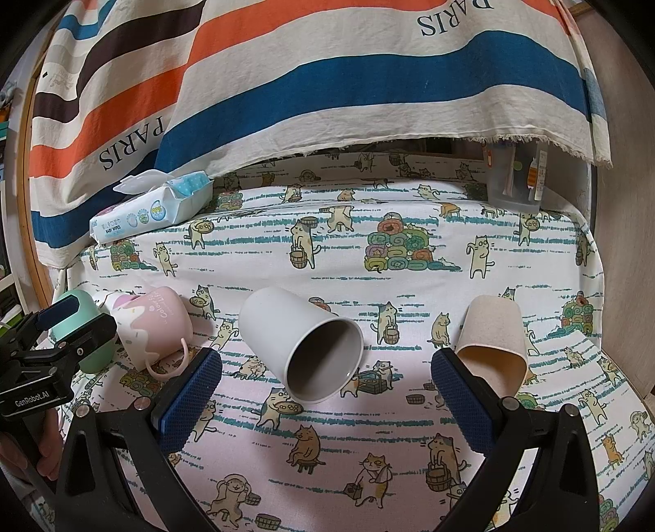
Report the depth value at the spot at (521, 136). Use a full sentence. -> The camera is separated from the spot at (521, 136) by 15 cm.
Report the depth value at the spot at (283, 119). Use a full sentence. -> The camera is separated from the spot at (283, 119) by 27 cm.
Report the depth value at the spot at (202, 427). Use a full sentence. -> The camera is separated from the spot at (202, 427) by 17 cm.
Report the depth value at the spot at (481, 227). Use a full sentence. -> The camera is separated from the spot at (481, 227) by 24 cm.
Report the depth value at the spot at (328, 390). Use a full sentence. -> The camera is separated from the spot at (328, 390) by 22 cm.
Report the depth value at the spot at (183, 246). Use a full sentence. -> The camera is separated from the spot at (183, 246) by 28 cm.
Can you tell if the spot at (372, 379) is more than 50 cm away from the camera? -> no
